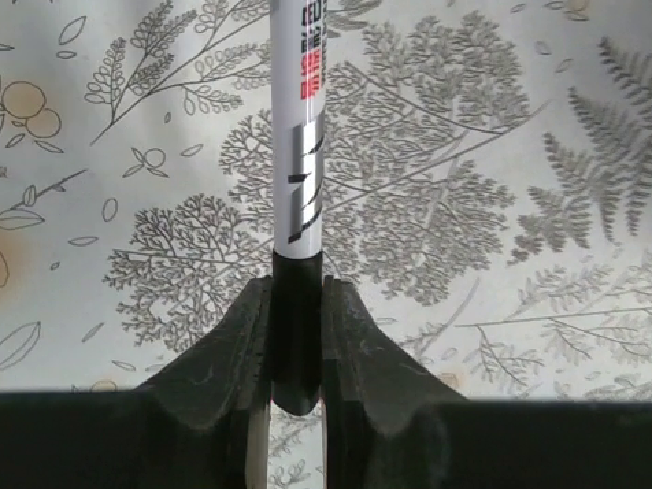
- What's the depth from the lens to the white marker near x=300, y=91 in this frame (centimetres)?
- Looks like 10.7cm.
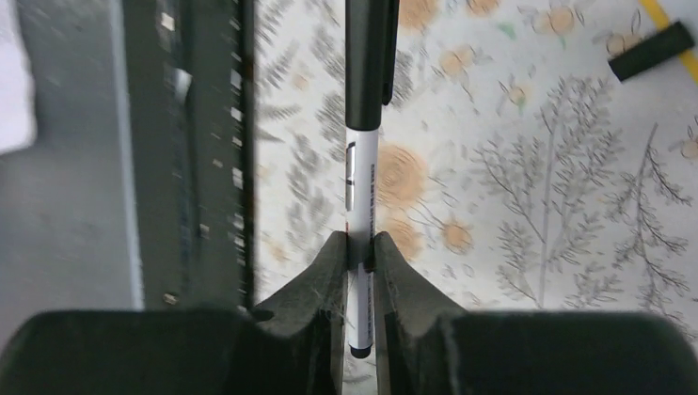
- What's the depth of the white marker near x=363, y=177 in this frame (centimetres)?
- Looks like 13.2cm.
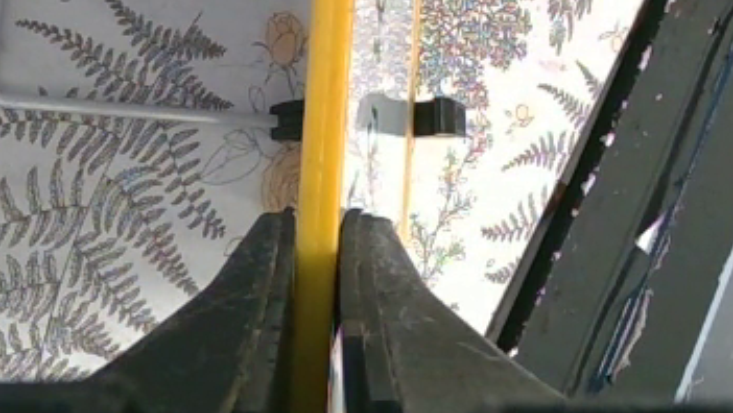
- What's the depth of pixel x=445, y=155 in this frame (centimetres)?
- Looks like 37.7cm.
